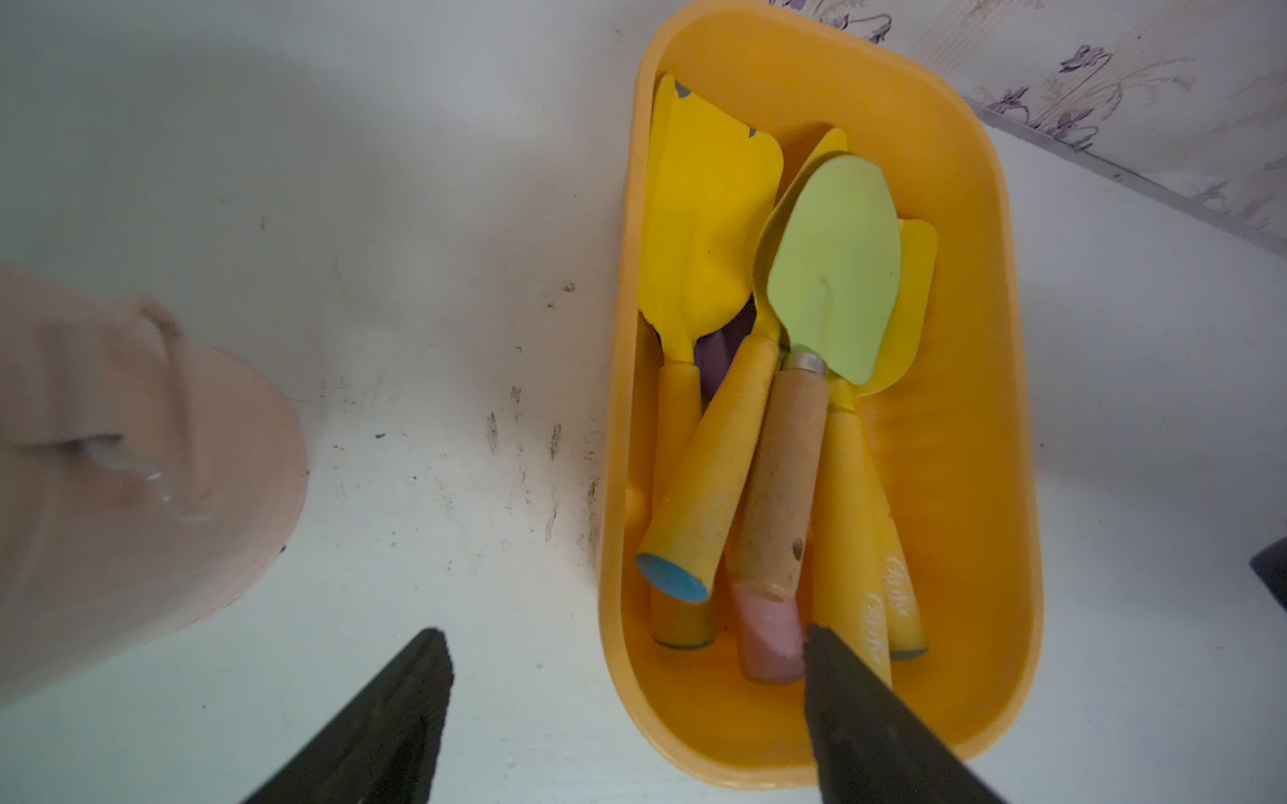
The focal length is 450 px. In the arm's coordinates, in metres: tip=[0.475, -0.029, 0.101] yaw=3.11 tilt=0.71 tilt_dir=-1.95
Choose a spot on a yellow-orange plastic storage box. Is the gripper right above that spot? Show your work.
Yellow-orange plastic storage box: at (974, 419)
Going straight down, the gripper lands at: (607, 618)
Gap right in the image ~ 0.162 m
Gap up in the image ~ 0.058 m
Image right, in the arm's axes = (cos(yaw), sin(yaw)) = (cos(3.11), sin(3.11)) = (-1.000, 0.032)
Image up, in the arm's axes = (-sin(yaw), cos(yaw)) = (-0.032, -1.000)
Move = gap right * image right + gap up * image up = 0.162 * (-1.000, 0.032) + 0.058 * (-0.032, -1.000) = (-0.164, -0.053) m
Target = tip + move = (0.475, -0.029) + (-0.164, -0.053) = (0.311, -0.082) m
Distance to move = sqrt((-0.164)**2 + (-0.053)**2) = 0.172 m
Lined up (within 0.02 m)? 0.172 >= 0.02, so no
